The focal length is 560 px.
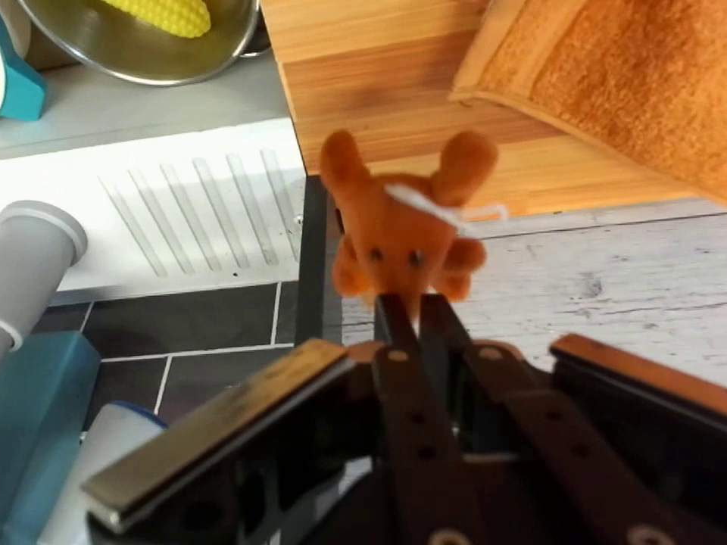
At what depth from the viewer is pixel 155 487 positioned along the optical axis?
0.080m

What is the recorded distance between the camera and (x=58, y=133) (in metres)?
0.296

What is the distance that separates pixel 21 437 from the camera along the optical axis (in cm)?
24.9

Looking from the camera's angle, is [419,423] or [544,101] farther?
[544,101]

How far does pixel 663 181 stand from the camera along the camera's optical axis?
284mm

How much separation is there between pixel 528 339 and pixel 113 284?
0.857ft

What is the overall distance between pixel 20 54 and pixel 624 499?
352 millimetres

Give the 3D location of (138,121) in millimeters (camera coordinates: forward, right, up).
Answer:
(290, -120, 81)

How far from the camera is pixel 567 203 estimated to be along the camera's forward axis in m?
0.298

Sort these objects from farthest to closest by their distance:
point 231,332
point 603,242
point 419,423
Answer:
point 231,332 → point 603,242 → point 419,423

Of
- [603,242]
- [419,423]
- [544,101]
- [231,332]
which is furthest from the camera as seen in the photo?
[231,332]

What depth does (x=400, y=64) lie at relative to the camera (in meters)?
0.243

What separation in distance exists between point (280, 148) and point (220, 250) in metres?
0.086

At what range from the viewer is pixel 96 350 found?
1.103ft

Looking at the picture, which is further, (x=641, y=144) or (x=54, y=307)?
(x=54, y=307)

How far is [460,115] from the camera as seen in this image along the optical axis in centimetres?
26.1

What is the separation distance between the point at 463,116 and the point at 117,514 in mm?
229

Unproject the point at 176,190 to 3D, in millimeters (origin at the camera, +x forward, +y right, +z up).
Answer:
(302, -104, 46)

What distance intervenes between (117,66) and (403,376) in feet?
0.864

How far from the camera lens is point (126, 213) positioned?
31.4 cm

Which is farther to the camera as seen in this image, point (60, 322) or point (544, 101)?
point (60, 322)

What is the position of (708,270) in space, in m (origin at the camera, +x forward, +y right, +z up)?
(0.268, 0.159, 0.001)

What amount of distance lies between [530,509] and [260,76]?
26.6 centimetres
